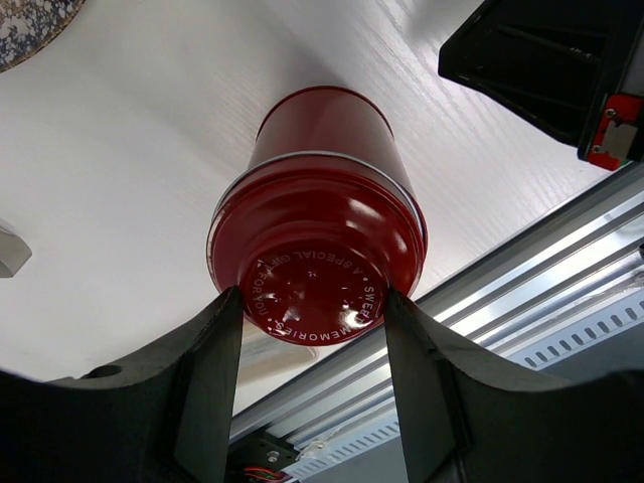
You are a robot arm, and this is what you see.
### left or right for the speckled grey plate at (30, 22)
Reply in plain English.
Measured against the claw, the speckled grey plate at (30, 22) lies left.

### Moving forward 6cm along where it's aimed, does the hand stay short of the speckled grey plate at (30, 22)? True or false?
True

